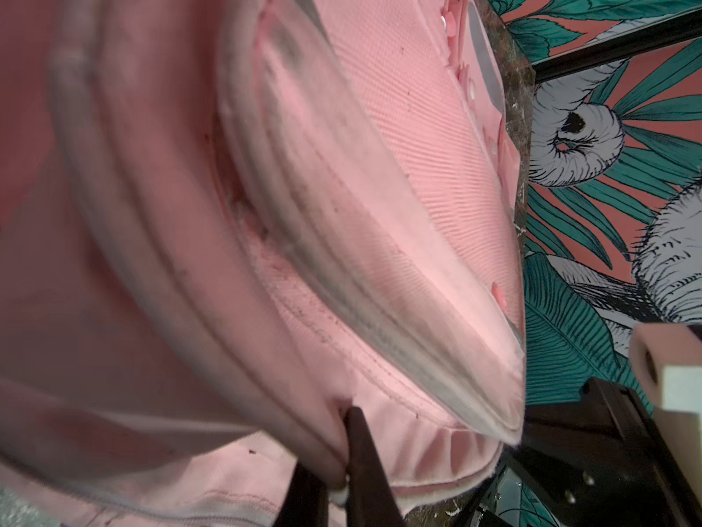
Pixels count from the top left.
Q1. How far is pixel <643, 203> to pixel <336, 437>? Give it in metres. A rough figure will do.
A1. 0.75

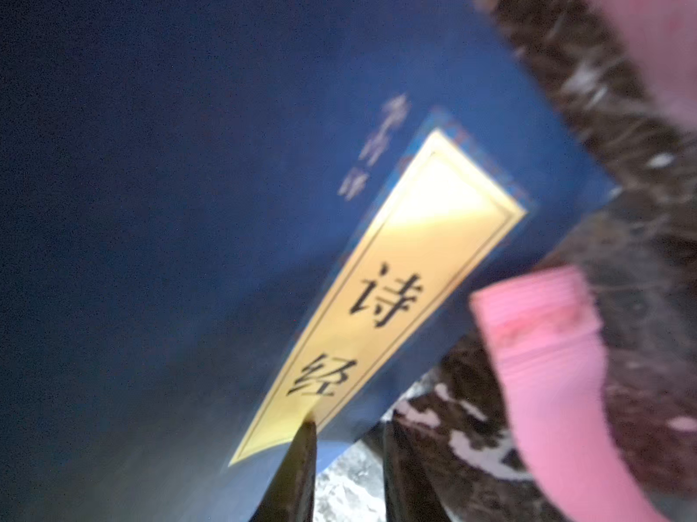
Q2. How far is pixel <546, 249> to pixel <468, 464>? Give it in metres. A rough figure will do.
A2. 0.06

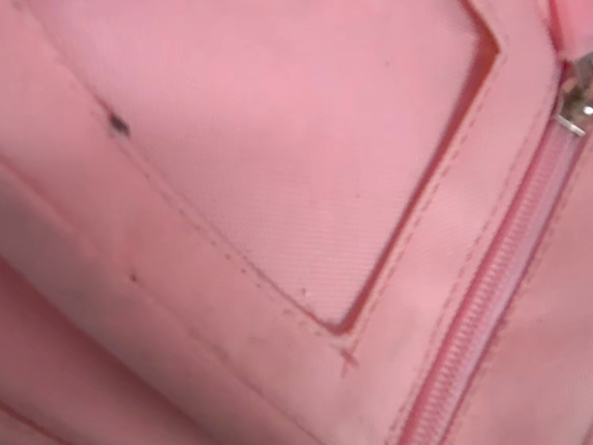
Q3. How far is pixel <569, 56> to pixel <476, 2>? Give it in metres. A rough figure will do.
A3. 0.03

